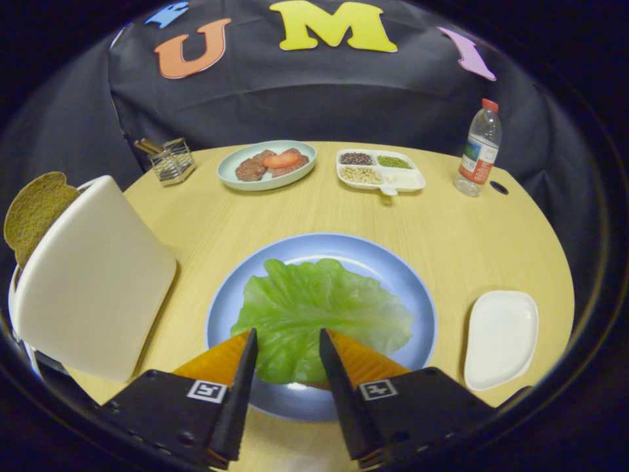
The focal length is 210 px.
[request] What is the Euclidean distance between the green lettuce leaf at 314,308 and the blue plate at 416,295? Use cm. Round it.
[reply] 10
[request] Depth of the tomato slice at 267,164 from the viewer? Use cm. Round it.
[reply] 39
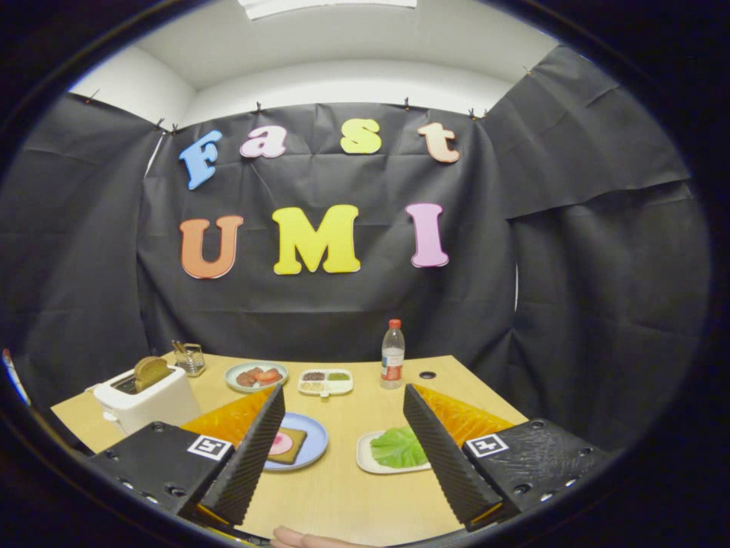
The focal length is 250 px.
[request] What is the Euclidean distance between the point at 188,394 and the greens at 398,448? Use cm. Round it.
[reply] 43
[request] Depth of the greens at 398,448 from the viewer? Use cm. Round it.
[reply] 33
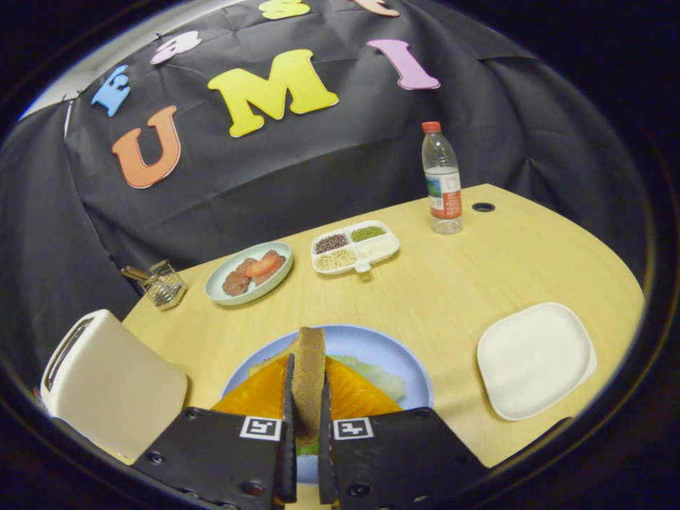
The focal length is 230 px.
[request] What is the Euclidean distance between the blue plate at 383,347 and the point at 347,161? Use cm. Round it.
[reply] 62
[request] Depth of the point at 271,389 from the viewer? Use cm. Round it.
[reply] 9
